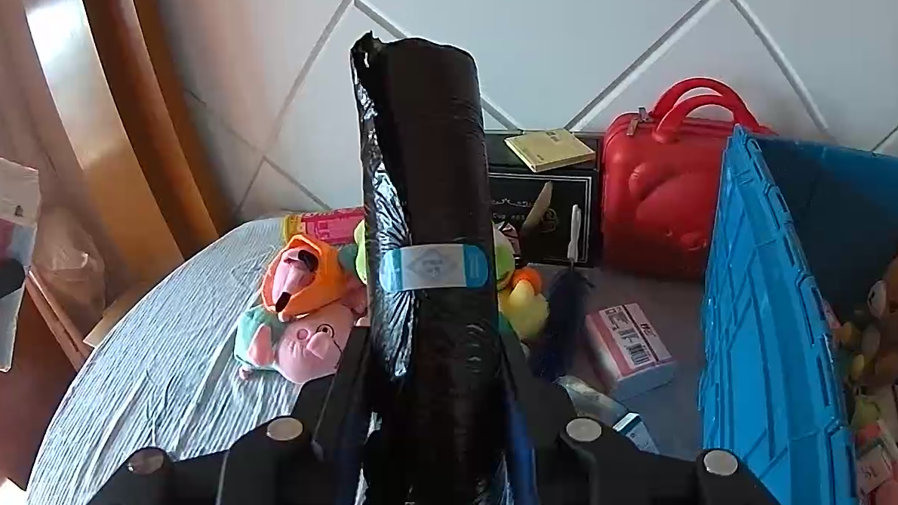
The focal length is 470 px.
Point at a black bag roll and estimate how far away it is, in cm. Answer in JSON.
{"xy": [432, 463], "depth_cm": 9.3}
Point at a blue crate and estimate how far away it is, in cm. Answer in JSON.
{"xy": [809, 225], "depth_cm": 43.0}
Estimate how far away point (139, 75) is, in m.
0.810
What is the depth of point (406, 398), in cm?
9.8
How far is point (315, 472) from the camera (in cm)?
7.2
